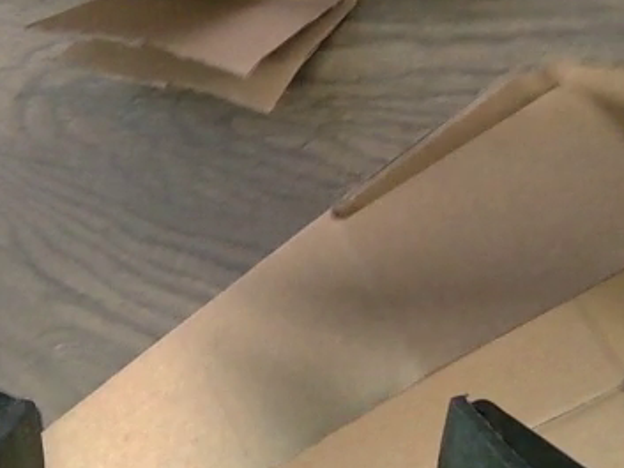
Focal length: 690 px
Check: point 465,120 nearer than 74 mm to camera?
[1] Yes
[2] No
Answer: 2
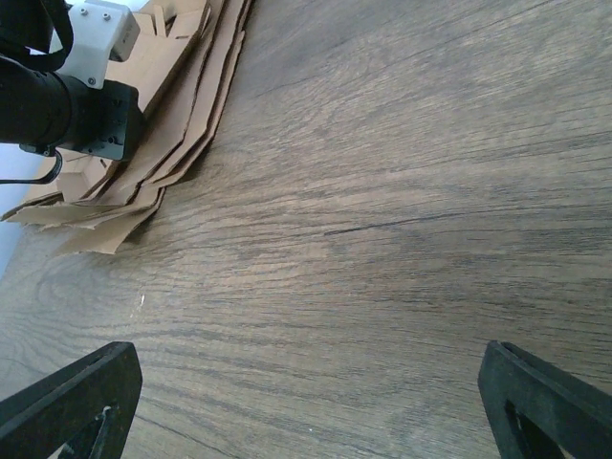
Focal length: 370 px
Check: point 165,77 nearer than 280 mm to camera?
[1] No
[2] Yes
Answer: 1
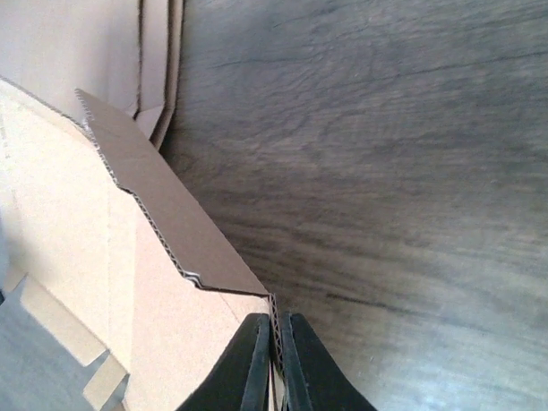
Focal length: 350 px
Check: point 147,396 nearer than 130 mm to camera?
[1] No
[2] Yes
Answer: 1
